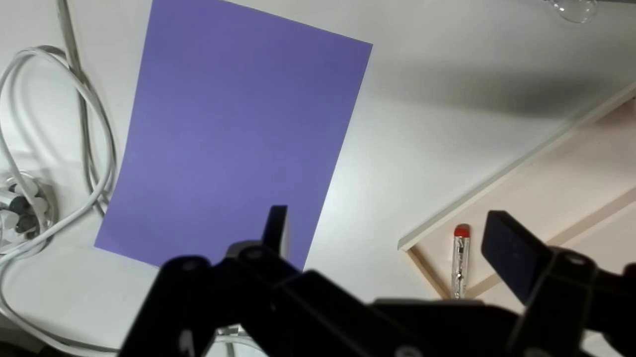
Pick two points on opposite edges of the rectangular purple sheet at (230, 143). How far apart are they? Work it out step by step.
Actual size: about 25.7 cm
Edge pixels: (132, 117), (332, 172)
Size in pixels = sqrt((332 - 132)^2 + (172 - 117)^2) = 207 px
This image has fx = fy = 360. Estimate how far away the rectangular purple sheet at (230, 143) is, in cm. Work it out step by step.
Distance = focal length * actual size / size in pixels = 360 * 25.7 / 207 = 44.7 cm
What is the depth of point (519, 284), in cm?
13.2
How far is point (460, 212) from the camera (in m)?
0.39
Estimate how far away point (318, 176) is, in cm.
41.9
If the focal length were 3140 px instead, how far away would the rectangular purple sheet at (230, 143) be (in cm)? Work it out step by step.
Distance = focal length * actual size / size in pixels = 3140 * 25.7 / 207 = 389.8 cm
